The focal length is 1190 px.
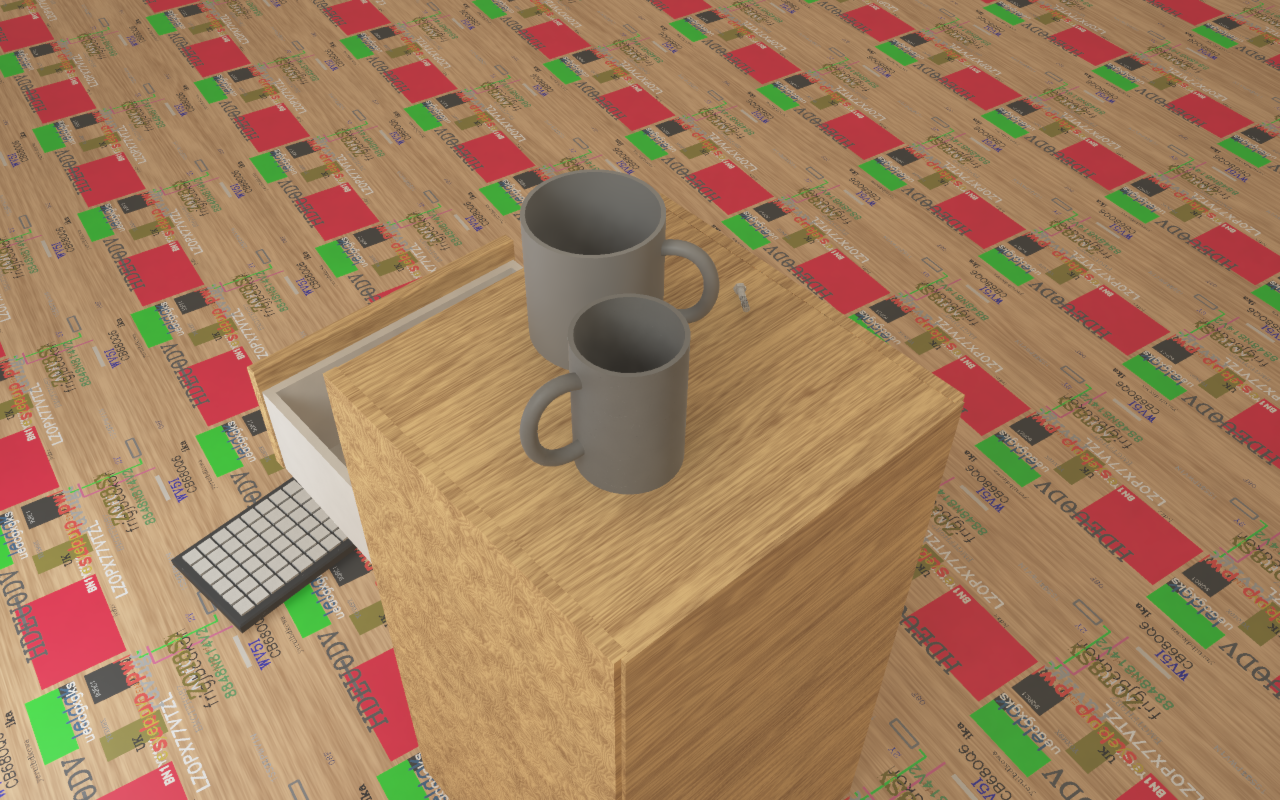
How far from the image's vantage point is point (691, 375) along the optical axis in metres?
0.77

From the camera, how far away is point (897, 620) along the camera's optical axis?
92.3cm

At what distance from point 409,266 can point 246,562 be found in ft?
1.76

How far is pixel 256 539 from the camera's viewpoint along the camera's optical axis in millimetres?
1318

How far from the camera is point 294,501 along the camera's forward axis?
4.449ft

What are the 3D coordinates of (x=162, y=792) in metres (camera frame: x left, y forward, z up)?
(0.454, 1.130, -0.373)

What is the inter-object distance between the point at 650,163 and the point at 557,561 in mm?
1277

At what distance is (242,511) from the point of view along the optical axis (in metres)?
1.35

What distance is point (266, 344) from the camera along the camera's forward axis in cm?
156.1

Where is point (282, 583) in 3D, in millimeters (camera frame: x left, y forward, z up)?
(384, 1277, -197)

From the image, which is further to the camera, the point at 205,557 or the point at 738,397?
the point at 205,557

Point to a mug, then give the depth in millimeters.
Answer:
[597,228], 791 millimeters

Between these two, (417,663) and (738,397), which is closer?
(738,397)

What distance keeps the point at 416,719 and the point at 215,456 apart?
521 millimetres

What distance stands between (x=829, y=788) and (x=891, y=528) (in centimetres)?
38.9

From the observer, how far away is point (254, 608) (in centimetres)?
125.8

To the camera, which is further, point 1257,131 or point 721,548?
point 1257,131

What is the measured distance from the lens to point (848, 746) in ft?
3.40
